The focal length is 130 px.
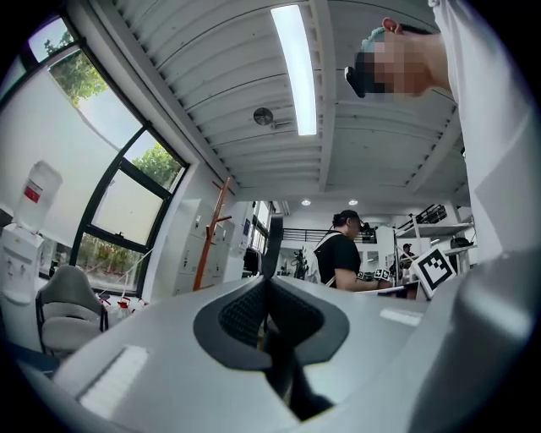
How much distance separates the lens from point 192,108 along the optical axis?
4.250 feet

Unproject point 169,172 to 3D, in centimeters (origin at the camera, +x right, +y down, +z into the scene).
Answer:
(-155.1, -67.1, 166.4)

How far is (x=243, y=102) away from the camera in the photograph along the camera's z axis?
4.117ft

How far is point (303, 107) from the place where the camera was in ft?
3.163

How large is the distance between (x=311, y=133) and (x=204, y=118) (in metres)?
1.500

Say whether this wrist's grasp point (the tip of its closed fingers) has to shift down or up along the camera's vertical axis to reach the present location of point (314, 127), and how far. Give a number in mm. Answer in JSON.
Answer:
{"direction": "up", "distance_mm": 955}

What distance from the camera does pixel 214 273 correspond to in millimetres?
1662

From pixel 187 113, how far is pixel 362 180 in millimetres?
3187

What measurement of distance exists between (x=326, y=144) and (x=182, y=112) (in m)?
2.028

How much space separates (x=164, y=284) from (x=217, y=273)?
0.779 meters

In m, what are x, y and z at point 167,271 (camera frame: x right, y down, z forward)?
(-1.113, 0.629, 1.135)

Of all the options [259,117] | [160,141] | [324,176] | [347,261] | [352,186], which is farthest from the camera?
[352,186]

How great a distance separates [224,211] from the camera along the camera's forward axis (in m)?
2.639

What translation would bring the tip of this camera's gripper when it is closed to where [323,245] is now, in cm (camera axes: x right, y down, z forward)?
(36.4, 15.6, 69.6)

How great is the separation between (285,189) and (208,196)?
1527mm

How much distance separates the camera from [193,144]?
166.6 centimetres

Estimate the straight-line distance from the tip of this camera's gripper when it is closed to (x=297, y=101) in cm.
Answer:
137.9

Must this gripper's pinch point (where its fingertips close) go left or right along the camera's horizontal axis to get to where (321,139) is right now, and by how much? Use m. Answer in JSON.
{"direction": "right", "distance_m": 0.752}

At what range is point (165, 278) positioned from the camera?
1102mm

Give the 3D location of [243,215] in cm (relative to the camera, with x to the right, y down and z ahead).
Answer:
(-68.5, 1.7, 345.3)

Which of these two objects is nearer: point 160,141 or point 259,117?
point 259,117

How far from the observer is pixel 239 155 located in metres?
2.092

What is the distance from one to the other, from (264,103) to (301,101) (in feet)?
1.887

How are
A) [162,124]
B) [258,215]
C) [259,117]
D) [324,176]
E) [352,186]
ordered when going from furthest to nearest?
1. [258,215]
2. [352,186]
3. [324,176]
4. [162,124]
5. [259,117]

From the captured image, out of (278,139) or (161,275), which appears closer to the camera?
(161,275)

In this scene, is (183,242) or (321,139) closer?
(183,242)

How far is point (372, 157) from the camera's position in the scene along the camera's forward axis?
1606mm
